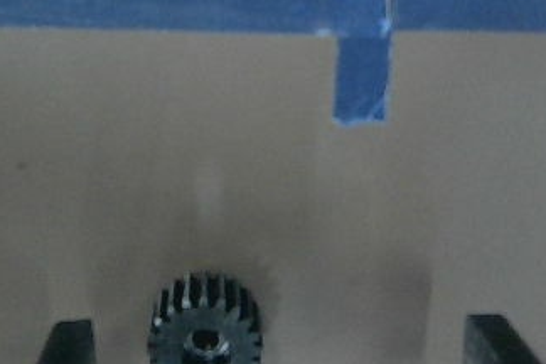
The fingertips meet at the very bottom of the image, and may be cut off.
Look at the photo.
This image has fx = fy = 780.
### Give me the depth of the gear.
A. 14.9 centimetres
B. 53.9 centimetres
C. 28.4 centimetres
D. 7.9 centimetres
A. 14.9 centimetres

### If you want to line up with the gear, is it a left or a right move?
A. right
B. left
B. left

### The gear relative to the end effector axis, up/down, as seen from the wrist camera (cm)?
Up: 0.6 centimetres

